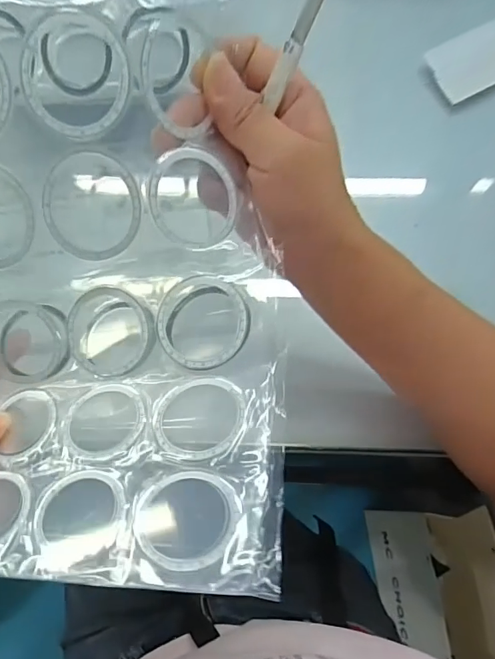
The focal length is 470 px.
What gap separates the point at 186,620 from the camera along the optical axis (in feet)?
1.260

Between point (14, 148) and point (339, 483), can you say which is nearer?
point (14, 148)

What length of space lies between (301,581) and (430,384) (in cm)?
26.2

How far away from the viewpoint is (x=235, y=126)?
0.281 m

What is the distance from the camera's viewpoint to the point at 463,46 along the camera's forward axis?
20.06 inches

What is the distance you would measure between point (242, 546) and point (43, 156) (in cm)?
21.3

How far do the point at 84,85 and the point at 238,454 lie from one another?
19.2cm

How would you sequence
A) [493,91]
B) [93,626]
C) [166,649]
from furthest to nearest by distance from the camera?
[493,91], [93,626], [166,649]

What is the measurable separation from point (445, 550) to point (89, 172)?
103.3cm

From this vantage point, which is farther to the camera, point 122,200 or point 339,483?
point 339,483

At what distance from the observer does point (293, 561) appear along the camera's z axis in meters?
0.479

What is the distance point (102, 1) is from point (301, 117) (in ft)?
0.367

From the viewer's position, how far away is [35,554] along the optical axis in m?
0.198

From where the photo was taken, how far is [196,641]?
357 millimetres

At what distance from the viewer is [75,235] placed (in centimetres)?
25.8

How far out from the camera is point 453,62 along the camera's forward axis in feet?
1.647

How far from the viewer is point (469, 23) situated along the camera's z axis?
20.45 inches

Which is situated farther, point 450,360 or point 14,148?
point 450,360

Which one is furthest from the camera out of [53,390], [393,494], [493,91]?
[393,494]

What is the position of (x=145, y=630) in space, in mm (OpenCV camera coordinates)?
(-100, 302, 403)

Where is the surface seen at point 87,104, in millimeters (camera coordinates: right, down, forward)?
(-81, -103, 248)

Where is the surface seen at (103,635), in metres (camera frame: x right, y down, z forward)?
(-0.148, 0.320, 0.413)
